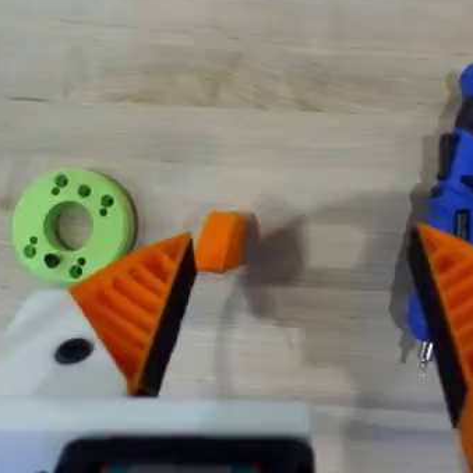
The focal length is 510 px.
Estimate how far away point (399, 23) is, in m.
0.405
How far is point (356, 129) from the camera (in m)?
0.401
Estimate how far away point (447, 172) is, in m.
0.369
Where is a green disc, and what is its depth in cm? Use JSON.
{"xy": [62, 264], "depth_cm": 38.0}
